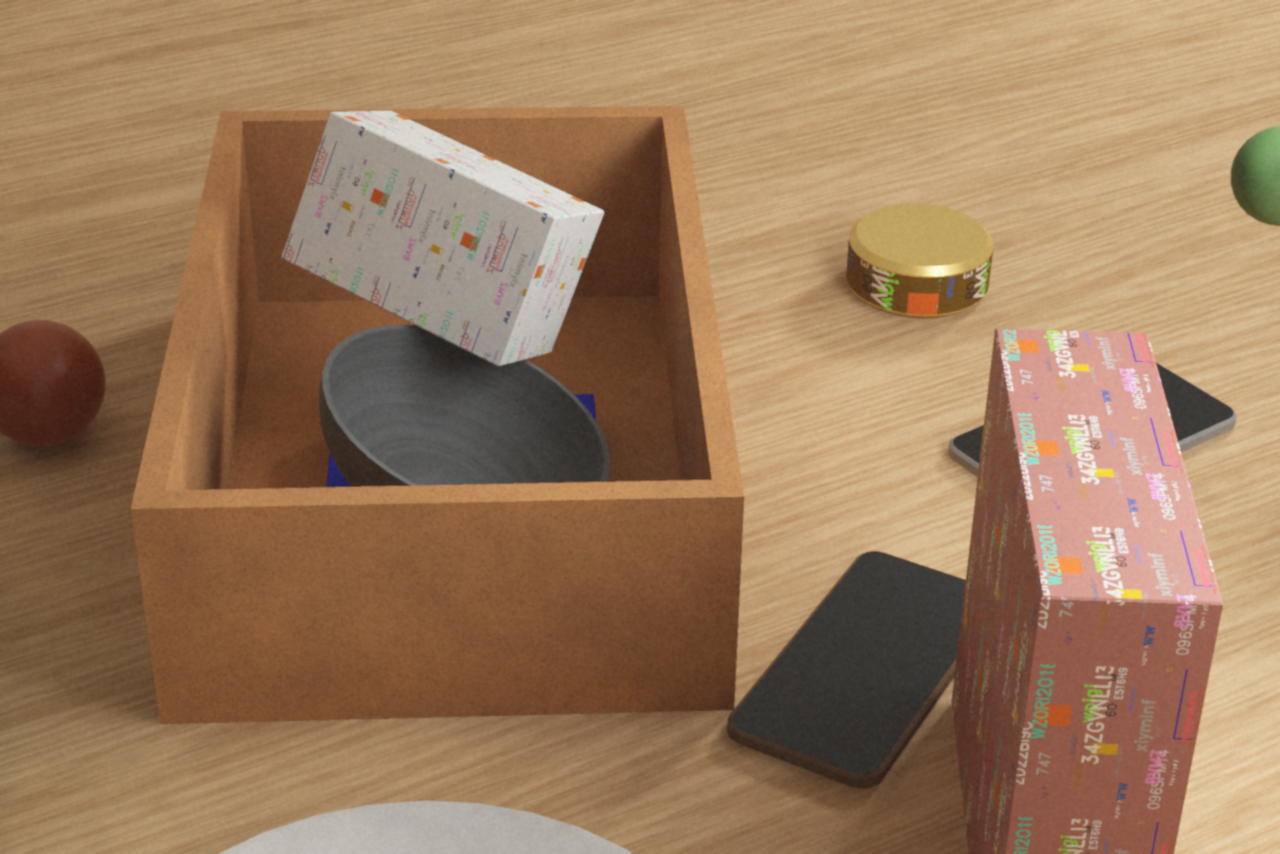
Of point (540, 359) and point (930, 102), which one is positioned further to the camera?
point (930, 102)

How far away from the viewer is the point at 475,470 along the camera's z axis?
114.0 centimetres

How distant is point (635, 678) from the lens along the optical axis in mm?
1029

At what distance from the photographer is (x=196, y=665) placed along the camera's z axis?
1.012 meters

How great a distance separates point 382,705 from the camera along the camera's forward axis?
3.379 feet

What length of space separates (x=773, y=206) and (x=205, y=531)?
0.575 m

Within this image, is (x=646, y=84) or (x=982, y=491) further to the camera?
(x=646, y=84)

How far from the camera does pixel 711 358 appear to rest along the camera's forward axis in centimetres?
106.8

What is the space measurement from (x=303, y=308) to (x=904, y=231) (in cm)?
35.6

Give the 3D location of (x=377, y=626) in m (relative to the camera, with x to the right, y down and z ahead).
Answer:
(-0.116, 0.088, 1.005)

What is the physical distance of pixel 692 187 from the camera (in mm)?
1209

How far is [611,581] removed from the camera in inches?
39.27

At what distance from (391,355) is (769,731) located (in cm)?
27.6

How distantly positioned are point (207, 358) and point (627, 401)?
0.247 metres

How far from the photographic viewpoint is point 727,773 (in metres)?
1.007

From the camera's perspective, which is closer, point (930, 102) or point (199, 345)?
point (199, 345)

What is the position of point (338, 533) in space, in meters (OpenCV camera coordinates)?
(-0.129, 0.046, 0.975)
